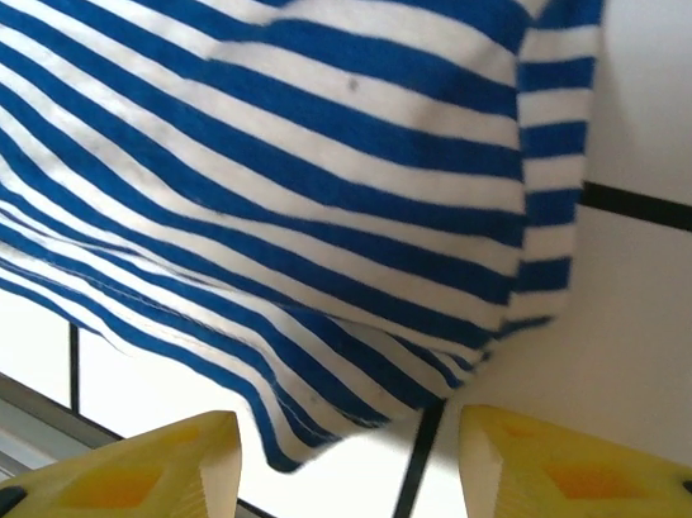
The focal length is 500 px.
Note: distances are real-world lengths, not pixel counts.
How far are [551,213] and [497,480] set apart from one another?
0.135 ft

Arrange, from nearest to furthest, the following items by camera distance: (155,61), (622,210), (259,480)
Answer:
(622,210), (155,61), (259,480)

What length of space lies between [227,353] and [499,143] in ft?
0.25

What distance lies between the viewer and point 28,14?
0.11 metres

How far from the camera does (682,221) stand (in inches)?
3.04

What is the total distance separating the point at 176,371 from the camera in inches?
5.02

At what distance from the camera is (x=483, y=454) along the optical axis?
8.0cm

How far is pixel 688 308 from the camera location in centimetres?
8.0

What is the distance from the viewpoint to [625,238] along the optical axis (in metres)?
0.08

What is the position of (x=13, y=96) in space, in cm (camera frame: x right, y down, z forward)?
(-8.1, -4.0, 11.9)

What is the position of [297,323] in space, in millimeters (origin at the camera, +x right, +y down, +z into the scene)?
(-9, 12, 96)

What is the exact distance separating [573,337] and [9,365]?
0.16 m

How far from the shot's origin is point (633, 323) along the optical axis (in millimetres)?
84

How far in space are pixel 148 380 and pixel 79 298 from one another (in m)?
0.03

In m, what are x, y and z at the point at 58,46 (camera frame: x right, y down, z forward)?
(-0.065, -0.048, 0.110)

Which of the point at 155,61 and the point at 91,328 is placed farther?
the point at 91,328

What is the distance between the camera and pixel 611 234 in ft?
0.27

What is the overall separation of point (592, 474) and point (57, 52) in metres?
0.13

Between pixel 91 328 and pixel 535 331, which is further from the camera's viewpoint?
pixel 91 328

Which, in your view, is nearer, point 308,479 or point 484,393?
point 484,393

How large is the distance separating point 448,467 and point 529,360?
3.1 centimetres

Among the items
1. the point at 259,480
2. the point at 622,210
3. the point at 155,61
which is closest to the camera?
the point at 622,210

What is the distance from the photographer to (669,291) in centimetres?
8.1
